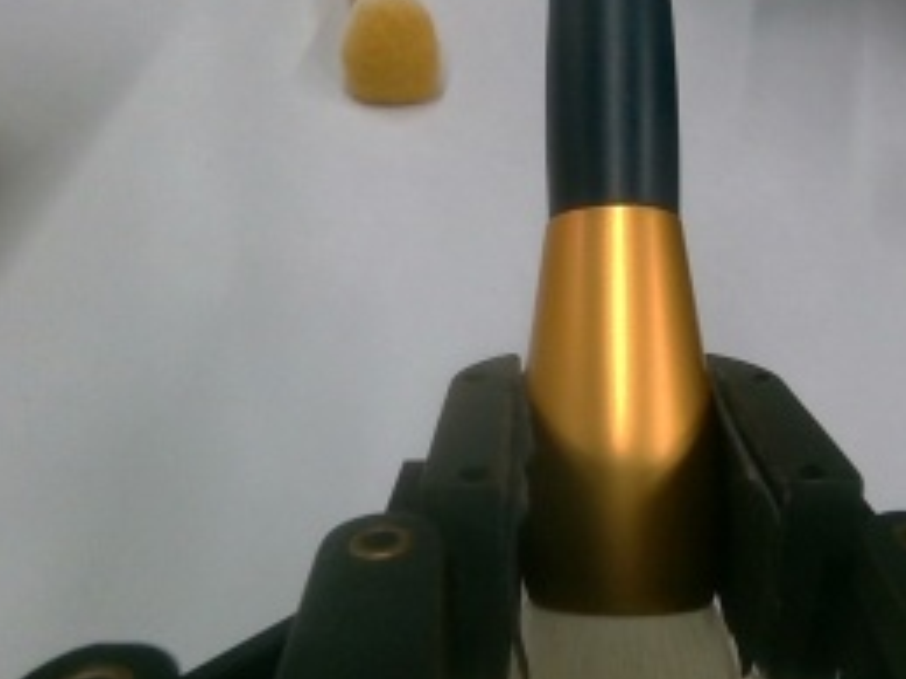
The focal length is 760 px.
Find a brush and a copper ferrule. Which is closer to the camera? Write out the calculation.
Brush: pixel (393, 47), depth ≈ 22.6 cm
Copper ferrule: pixel (617, 537), depth ≈ 7.7 cm
Depths: 7.7 < 22.6
Closer: copper ferrule
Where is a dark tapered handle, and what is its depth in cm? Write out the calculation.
Location: (613, 78)
Opposite edges: (550, 84), (673, 84)
Size in the image = 673 − 550 = 123 px
True size ≈ 1.3 cm
Distance = focal length × true size ÷ size in the image = 760 × 1.3 ÷ 123 = 8.0 cm
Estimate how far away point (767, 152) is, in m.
0.28
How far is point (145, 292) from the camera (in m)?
0.19
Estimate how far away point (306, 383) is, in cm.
19.2
